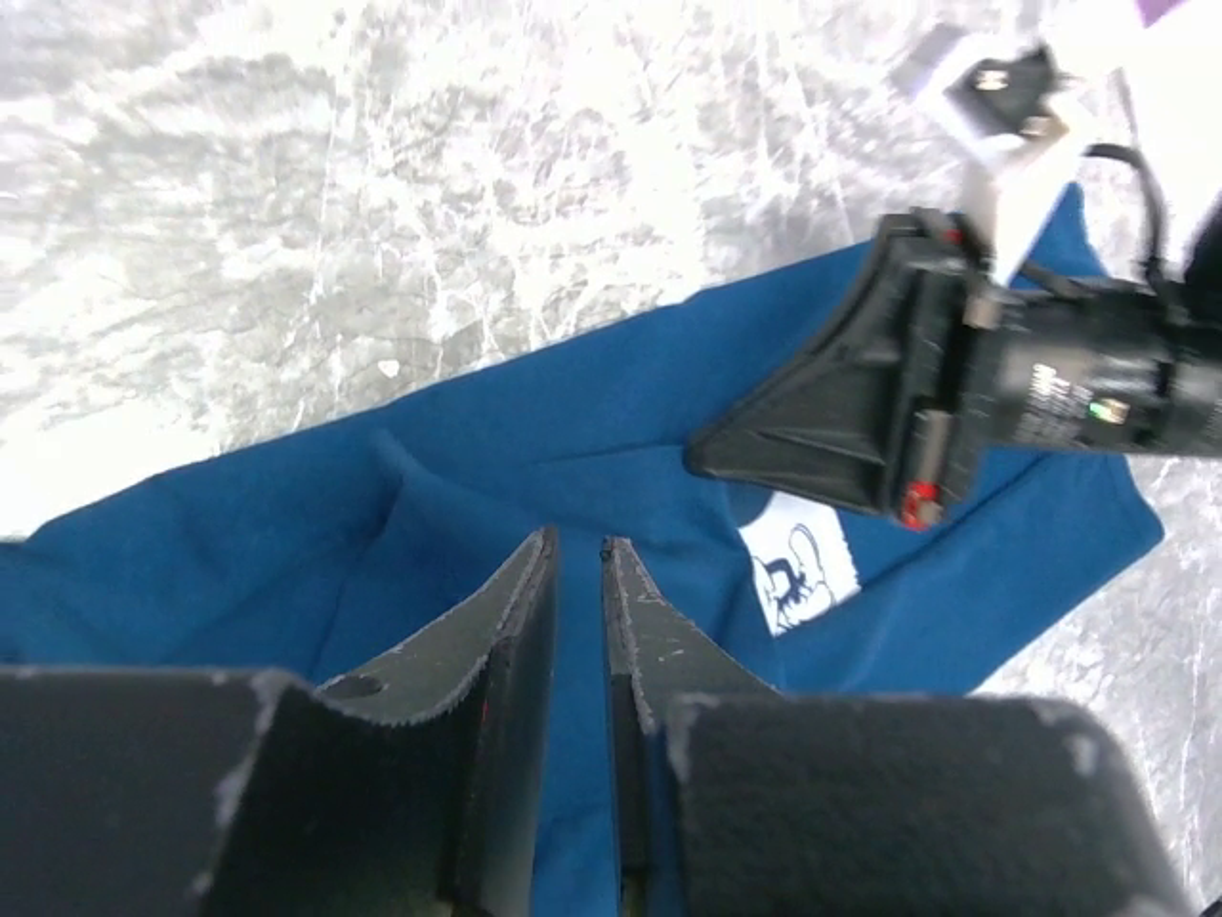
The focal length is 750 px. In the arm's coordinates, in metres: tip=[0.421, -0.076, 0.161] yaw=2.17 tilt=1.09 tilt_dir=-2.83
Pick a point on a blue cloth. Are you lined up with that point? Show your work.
Blue cloth: pixel (298, 553)
Going straight down, the gripper lands at: (412, 556)
Gap right in the picture ≈ -0.038 m
Gap up in the picture ≈ 0.001 m
Picture right, in the arm's axes = (cos(yaw), sin(yaw)) = (cos(2.17), sin(2.17)) = (-0.564, 0.826)
Picture up, in the arm's axes = (-sin(yaw), cos(yaw)) = (-0.826, -0.564)
Move = gap right · picture right + gap up · picture up = -0.038 · (-0.564, 0.826) + 0.001 · (-0.826, -0.564) = (0.021, -0.032) m
Target = tip + move = (0.421, -0.076) + (0.021, -0.032) = (0.442, -0.108) m
Length of the move = √(0.021² + (-0.032)²) = 0.038 m
Lined up (within 0.02 m)? 0.038 ≥ 0.02, so no
